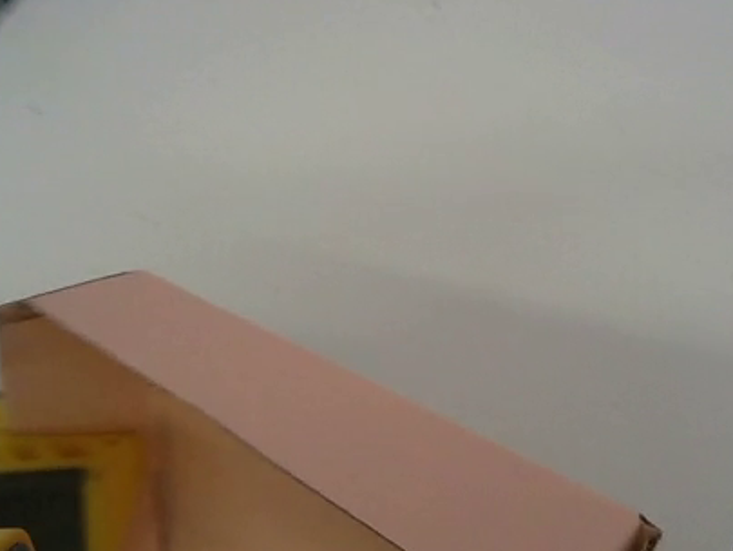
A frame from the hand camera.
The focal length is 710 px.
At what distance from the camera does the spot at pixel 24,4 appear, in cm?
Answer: Approximately 64 centimeters
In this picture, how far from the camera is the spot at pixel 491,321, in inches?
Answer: Approximately 11 inches
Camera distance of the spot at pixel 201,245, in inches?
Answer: Approximately 15 inches
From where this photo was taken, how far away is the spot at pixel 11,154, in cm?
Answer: Approximately 49 centimeters
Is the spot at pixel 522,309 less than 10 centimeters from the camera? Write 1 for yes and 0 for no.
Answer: 0
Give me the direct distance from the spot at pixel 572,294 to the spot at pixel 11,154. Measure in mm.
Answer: Approximately 396 millimeters
